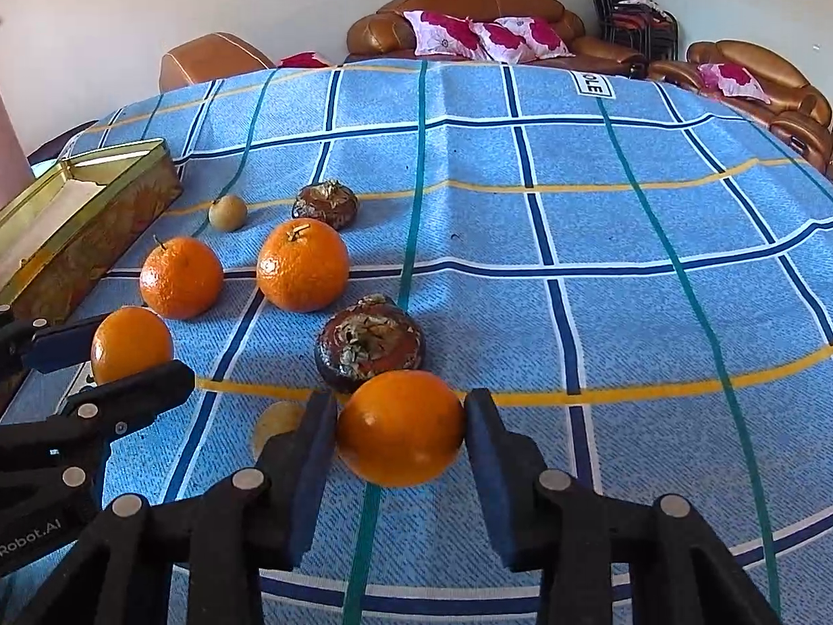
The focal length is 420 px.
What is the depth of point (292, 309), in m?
0.19
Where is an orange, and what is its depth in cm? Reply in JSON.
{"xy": [401, 426], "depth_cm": 10.3}
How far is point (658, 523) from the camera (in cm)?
5.6
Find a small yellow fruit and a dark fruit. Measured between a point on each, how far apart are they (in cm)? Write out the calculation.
Small yellow fruit: at (281, 417), depth ≈ 13.8 cm
Dark fruit: at (371, 338), depth ≈ 15.5 cm
Gap across the image ≈ 4.1 cm
Depth gap = 15.5 - 13.8 = 1.7 cm
Straight-line distance = sqrt(gap across the image^2 + depth gap^2) = sqrt(4.1^2 + 1.7^2) = 4.4 cm
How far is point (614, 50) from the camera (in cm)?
252.6
